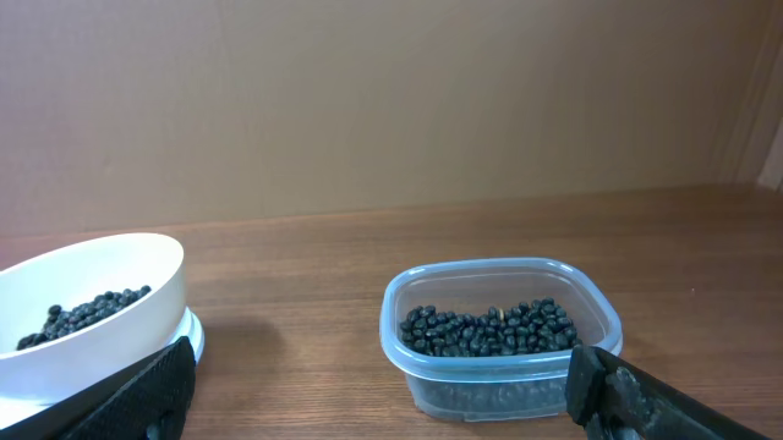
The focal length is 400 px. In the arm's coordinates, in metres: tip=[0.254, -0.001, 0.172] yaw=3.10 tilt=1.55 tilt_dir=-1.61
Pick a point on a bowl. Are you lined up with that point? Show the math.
Bowl: pixel (115, 263)
Where the gripper would land if it went straight down: below the picture
Gap right in the picture ≈ -0.279 m
Gap up in the picture ≈ 0.257 m
Picture right, in the arm's axes = (cos(yaw), sin(yaw)) = (cos(3.10), sin(3.10)) = (-0.999, 0.042)
Picture up, in the arm's axes = (-sin(yaw), cos(yaw)) = (-0.042, -0.999)
Move = gap right × picture right + gap up × picture up = -0.279 × (-0.999, 0.042) + 0.257 × (-0.042, -0.999) = (0.268, -0.268) m
Target = tip + move = (0.254, -0.001) + (0.268, -0.268) = (0.522, -0.269) m
Distance to move = √(0.268² + (-0.268)²) = 0.379 m
Lined up (within 0.02 m)? 0.379 ≥ 0.02, so no
